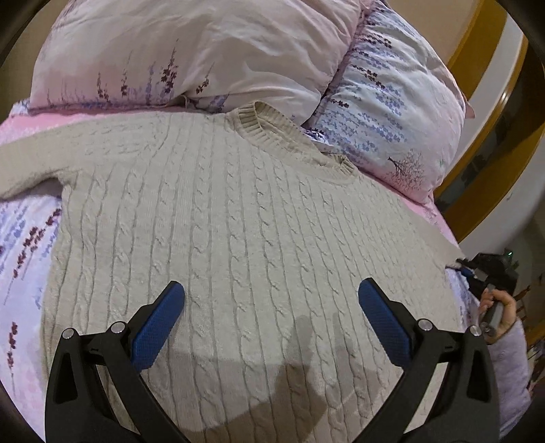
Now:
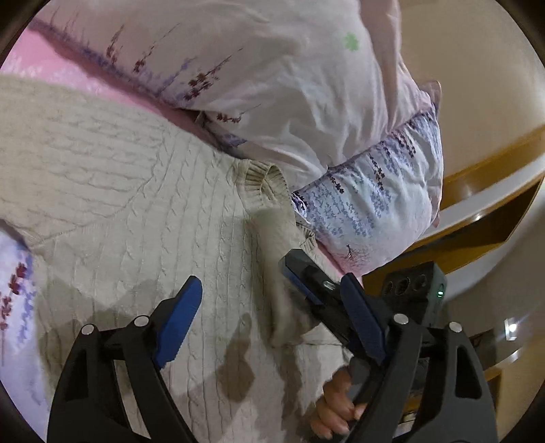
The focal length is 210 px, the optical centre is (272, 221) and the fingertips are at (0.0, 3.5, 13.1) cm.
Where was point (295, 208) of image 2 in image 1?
[311, 138]
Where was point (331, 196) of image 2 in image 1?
[340, 114]
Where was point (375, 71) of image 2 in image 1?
out of view
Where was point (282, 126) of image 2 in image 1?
[242, 68]
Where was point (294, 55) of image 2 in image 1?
[212, 21]
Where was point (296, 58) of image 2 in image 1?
[215, 21]
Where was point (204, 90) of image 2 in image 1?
[174, 79]
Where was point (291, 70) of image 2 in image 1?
[217, 30]
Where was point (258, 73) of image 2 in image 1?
[198, 45]
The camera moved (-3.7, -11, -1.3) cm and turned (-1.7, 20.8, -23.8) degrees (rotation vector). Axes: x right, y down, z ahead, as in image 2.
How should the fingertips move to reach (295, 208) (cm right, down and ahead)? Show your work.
Match in image 1: (311, 138)
Lens distortion: small
Without the rotation = (311, 138) rotated by (1.7, -20.8, 23.8) degrees = (267, 140)
Disparity in y = 140 - 208 = -68 px
Pixels from centre = 140 - 221 = -81 px
Depth = (focal length * move down - pixels from centre * move ahead) / disparity = (210 * (-11) - (-81) * (-1.3)) / (-68) = (-2310 - 105.3) / (-68) = -2415.3 / (-68) = 35.5 cm
Right of the camera = (x - centre x) * depth / focal length = (295 - 272) * 35.5 / 210 = 3.9 cm
Down from the camera = (y - centre y) * depth / focal length = (208 - 221) * 35.5 / 210 = -2.2 cm
Offset = (right, down, depth) - fingertips = (3.9, -2.2, 35.5) - (0.0, 3.5, 13.1) = (3.9, -5.7, 22.4) cm
If I closed now, would that point be between the fingertips? no
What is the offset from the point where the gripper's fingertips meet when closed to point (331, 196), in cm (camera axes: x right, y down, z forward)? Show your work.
Match in image 1: (340, 114)
Lens distortion: too large to triangulate
Estimated depth: about 35.4 cm
Right of the camera: about 10.4 cm
Down from the camera: about -4.5 cm
Offset = (right, down, depth) - fingertips = (10.4, -4.5, 35.4) - (0.0, 3.5, 13.1) = (10.4, -8.0, 22.3) cm
If I closed now, would that point be between the fingertips? no
